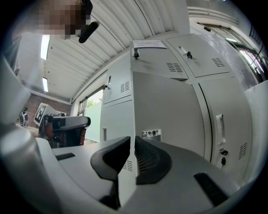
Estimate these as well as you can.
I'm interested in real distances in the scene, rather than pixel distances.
1. Please compute the straight-line distance between the spot at x=94, y=103 and the spot at x=129, y=110. A rough figure will do.
The segment joining the spot at x=94, y=103 and the spot at x=129, y=110 has a length of 236 centimeters.
2. What's the distance from my viewpoint to the spot at x=189, y=81? A rough figure will do.
The distance from the camera to the spot at x=189, y=81 is 21 centimeters.
3. Of the spot at x=92, y=119 and the spot at x=184, y=79, which sits deeper in the scene?
Checking the spot at x=92, y=119 against the spot at x=184, y=79, the farther from the camera turns out to be the spot at x=92, y=119.
4. Is the spot at x=80, y=144 more remote from the camera than the spot at x=129, y=110?
no
5. For this photo, is the spot at x=94, y=103 or the spot at x=113, y=140 closer to the camera?
Of the spot at x=94, y=103 and the spot at x=113, y=140, the one in front from the camera's view is the spot at x=113, y=140.
